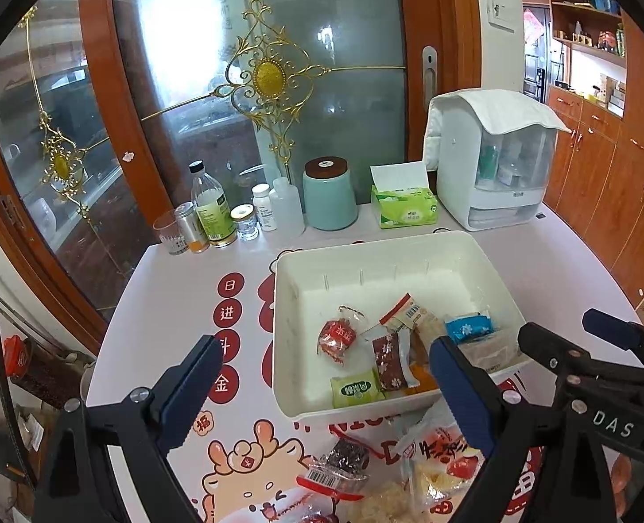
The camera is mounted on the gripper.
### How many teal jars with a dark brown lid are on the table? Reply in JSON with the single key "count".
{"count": 1}

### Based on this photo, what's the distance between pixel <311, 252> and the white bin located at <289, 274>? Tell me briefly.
Just about 0.052 metres.

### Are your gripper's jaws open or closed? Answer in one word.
Open

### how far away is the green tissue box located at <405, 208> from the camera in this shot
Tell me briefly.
About 0.530 metres from the camera.

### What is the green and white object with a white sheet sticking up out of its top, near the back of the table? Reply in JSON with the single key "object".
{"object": "tissue pack"}

